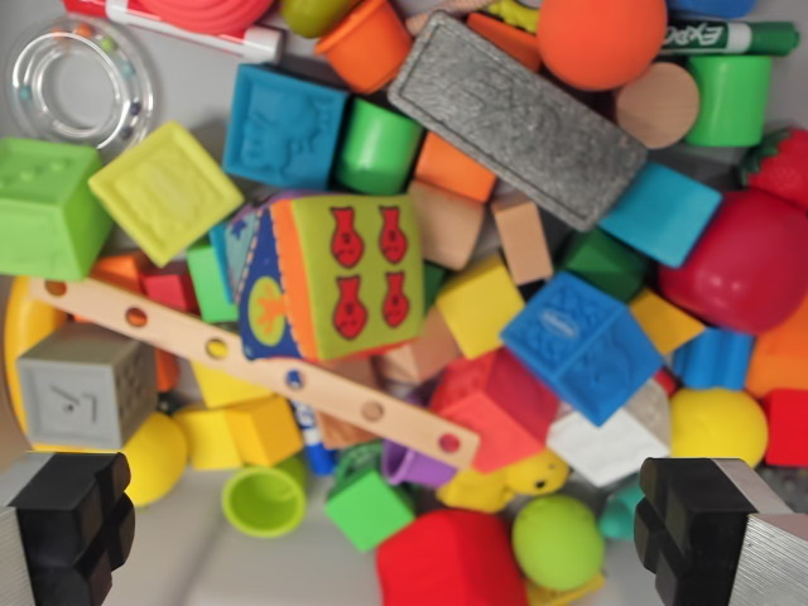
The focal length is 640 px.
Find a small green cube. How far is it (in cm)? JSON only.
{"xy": [54, 224], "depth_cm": 33.0}
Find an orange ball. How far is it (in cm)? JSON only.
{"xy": [599, 44], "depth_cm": 29.6}
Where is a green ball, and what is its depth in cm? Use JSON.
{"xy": [559, 548], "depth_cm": 42.2}
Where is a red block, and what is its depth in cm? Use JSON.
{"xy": [450, 558], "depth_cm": 41.0}
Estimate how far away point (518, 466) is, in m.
0.416
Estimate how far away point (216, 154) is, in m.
0.387
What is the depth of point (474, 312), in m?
0.374
